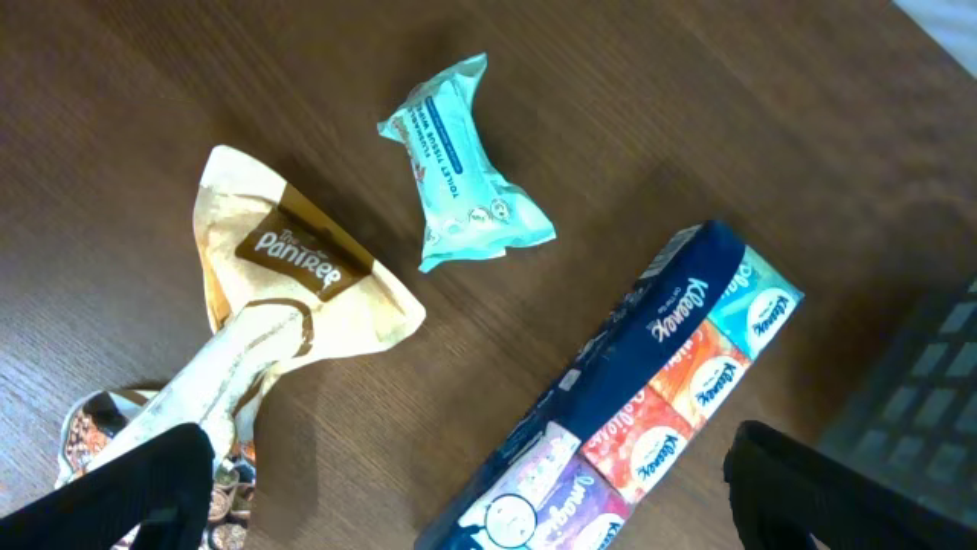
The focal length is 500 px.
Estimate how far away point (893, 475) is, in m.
0.311
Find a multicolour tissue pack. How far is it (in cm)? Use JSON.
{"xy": [596, 443], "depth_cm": 26.7}
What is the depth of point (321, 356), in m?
0.286
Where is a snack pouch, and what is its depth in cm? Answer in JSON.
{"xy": [310, 304], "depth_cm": 27.1}
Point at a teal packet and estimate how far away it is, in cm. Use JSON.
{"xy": [483, 216], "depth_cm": 28.4}
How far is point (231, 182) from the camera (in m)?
0.295
